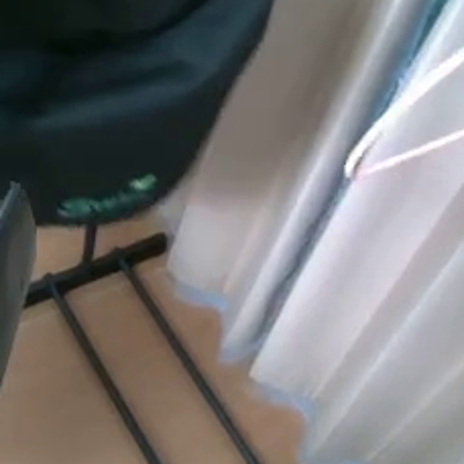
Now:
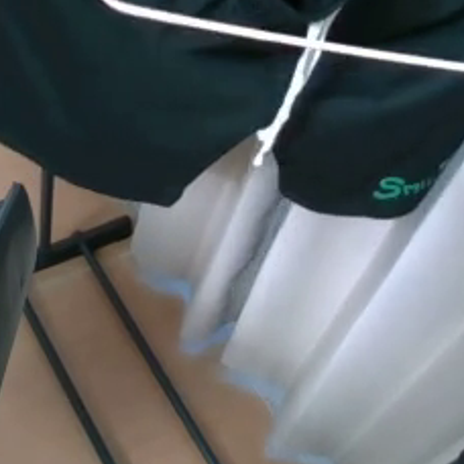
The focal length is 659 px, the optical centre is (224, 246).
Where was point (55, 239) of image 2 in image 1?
[97, 255]
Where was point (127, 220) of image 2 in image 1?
[163, 237]
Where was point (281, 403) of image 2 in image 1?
[313, 413]
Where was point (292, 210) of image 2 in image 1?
[331, 224]
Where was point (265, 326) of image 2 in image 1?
[296, 337]
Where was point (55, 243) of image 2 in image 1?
[96, 259]
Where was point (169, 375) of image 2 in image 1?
[208, 385]
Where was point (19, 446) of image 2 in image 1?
[70, 454]
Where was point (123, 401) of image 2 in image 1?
[165, 411]
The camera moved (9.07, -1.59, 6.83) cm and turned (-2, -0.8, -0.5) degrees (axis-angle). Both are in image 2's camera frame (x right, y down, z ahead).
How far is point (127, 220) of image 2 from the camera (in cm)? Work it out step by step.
Same point in image 1: (163, 237)
Lens distortion: small
Without the rotation = (163, 237) rotated by (2, 0.8, 0.5) degrees = (172, 214)
Disparity in x = 172 - 127 = 45 px
Pixels from centre = 172 - 224 = -52 px
Depth = (focal length * move right - pixels from centre * move ahead) / disparity = (659 * 9.07 - (-52) * 6.83) / 45 = (5977.13 - (-355.16)) / 45 = 6332.29 / 45 = 140.7 cm
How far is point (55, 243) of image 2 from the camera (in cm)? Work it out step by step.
Same point in image 1: (96, 259)
Lens distortion: small
Without the rotation = (96, 259) rotated by (2, 0.8, 0.5) degrees = (106, 235)
Disparity in x = 106 - 55 = 51 px
Pixels from centre = 106 - 224 = -118 px
Depth = (focal length * move right - pixels from centre * move ahead) / disparity = (659 * 9.07 - (-118) * 6.83) / 51 = (5977.13 - (-805.94)) / 51 = 6783.07 / 51 = 133.0 cm
